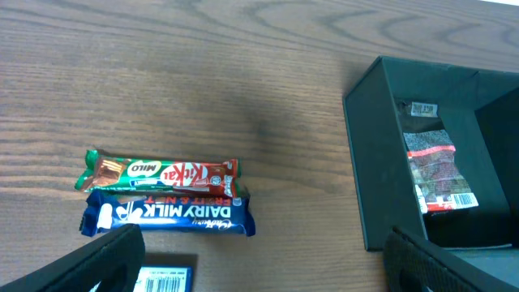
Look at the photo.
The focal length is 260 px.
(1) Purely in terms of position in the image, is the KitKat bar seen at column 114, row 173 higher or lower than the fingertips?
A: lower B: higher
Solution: B
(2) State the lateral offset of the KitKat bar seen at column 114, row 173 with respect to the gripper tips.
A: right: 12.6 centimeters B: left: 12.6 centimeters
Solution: B
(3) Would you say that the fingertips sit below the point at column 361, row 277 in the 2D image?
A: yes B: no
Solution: B
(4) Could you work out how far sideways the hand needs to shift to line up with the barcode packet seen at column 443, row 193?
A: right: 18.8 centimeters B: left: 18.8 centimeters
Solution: A
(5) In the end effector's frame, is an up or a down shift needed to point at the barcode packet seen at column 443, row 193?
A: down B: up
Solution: A
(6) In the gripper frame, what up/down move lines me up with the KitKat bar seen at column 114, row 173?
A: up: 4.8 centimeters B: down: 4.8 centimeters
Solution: B
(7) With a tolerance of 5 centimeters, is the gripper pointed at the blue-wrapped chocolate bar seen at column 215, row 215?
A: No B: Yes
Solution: A
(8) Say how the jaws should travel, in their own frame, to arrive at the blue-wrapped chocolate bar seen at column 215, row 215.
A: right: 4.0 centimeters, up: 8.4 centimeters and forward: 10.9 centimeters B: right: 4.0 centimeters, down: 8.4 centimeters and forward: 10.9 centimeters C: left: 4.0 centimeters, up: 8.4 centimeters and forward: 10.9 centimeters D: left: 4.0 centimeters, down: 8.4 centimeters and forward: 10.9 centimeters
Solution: D
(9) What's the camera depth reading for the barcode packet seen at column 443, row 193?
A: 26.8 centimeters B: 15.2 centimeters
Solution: A
